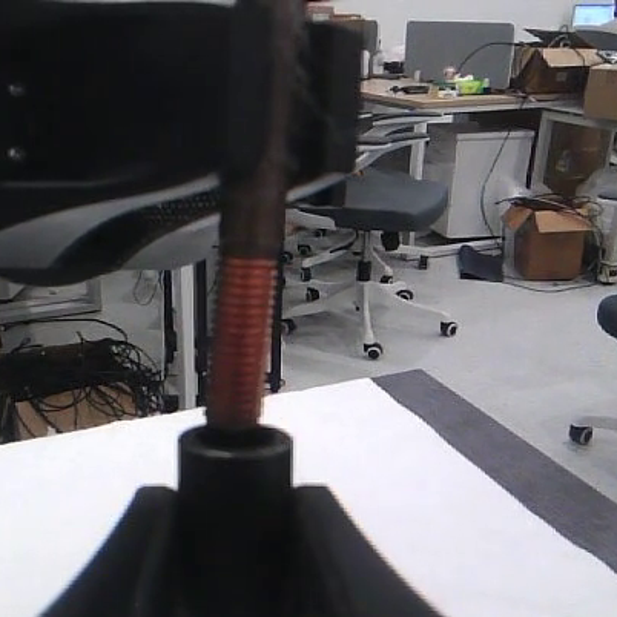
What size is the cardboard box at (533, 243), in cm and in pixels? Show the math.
Physical size ~ 32.4 cm
Endpoints: (507, 240), (583, 249)
Apparent size = sqrt((583 - 507)**2 + (249 - 240)**2) = 77 px
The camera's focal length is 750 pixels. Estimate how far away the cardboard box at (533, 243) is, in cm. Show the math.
Distance = focal length * physical size / apparent size = 750 * 32.4 / 77 = 315.6 cm
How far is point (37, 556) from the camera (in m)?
0.587
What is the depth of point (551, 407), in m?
2.310
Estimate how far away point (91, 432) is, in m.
0.765
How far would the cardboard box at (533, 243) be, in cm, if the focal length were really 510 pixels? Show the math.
Distance = focal length * physical size / apparent size = 510 * 32.4 / 77 = 214.6 cm
